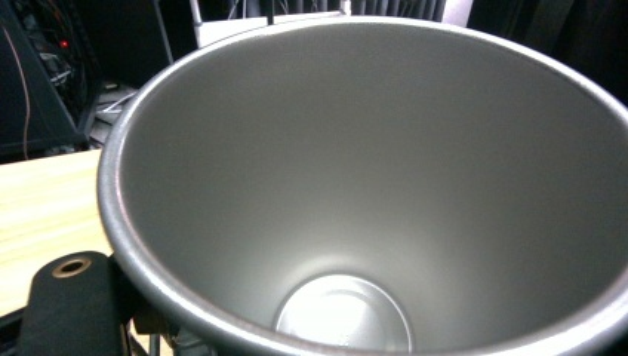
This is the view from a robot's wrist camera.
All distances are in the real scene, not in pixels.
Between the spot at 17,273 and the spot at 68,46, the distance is 177 cm.
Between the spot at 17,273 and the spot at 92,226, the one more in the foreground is the spot at 17,273.
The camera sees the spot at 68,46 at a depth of 153 cm.
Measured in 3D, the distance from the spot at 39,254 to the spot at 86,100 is 161 cm.
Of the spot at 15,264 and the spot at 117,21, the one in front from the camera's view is the spot at 15,264.
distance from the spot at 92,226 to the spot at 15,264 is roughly 5 cm
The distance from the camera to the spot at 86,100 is 152 cm.
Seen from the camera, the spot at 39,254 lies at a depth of 24 cm.
